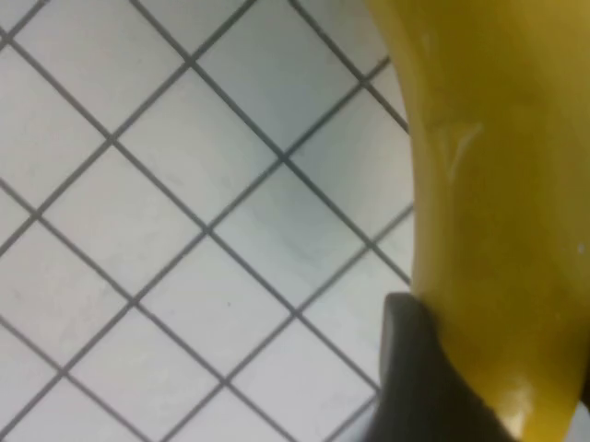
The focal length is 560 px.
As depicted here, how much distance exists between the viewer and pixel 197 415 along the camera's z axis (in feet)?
0.718

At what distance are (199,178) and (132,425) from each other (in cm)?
10.1

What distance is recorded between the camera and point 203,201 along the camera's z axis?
0.204 m

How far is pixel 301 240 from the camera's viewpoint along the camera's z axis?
0.679 feet

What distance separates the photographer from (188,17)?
19.3 centimetres

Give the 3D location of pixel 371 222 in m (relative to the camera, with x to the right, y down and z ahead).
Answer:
(0.029, -0.004, 0.208)

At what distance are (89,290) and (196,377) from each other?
0.052 m

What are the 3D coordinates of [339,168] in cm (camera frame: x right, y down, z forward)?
(1.7, -2.3, 20.3)

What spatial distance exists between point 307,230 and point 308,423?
0.077 m

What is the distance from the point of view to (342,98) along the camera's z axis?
0.653ft

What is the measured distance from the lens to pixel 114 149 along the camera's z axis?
7.85 inches

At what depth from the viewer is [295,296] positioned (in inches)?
8.31

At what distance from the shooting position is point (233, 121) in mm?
199

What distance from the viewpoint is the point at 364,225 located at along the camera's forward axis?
0.681ft

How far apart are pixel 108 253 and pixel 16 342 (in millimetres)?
49

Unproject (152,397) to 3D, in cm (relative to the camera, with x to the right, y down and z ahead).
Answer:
(-5.4, 6.4, 21.7)

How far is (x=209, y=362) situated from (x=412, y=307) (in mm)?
125

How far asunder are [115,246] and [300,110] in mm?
83
